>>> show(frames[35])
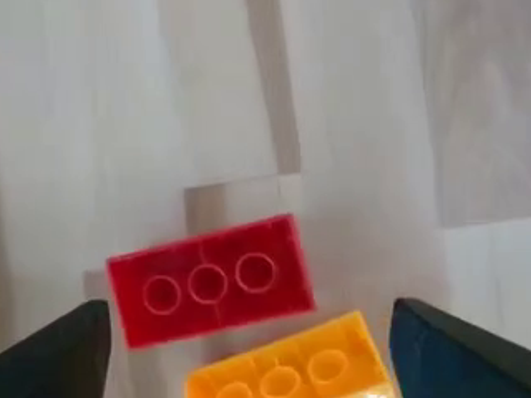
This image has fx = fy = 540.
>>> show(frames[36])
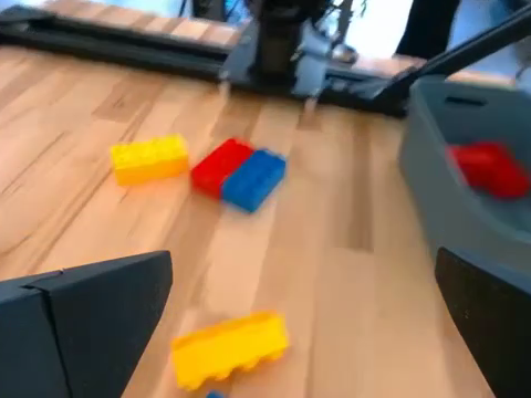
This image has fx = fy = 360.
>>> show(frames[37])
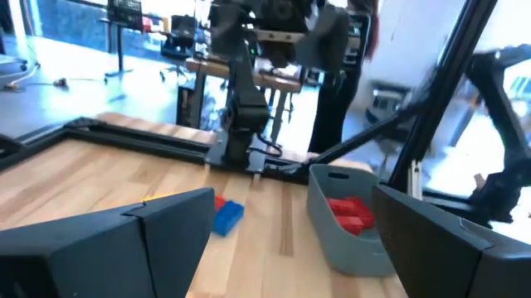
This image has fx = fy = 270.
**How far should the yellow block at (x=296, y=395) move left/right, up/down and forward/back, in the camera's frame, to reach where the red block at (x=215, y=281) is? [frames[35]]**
Left by 0.025m, up by 0.035m, forward by 0.009m.

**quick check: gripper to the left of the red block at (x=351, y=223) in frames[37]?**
Yes.

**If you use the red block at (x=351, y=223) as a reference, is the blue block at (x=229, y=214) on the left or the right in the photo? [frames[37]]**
Left.

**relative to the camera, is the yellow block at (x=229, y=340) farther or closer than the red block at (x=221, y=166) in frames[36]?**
Closer.

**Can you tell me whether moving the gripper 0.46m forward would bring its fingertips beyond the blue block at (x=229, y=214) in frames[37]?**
Yes.

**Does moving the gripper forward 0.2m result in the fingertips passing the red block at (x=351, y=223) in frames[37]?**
No.

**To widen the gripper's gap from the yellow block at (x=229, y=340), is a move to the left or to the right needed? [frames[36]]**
Right.

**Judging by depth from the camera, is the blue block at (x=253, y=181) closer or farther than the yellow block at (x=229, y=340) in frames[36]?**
Farther.

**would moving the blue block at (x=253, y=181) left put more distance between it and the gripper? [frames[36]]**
Yes.

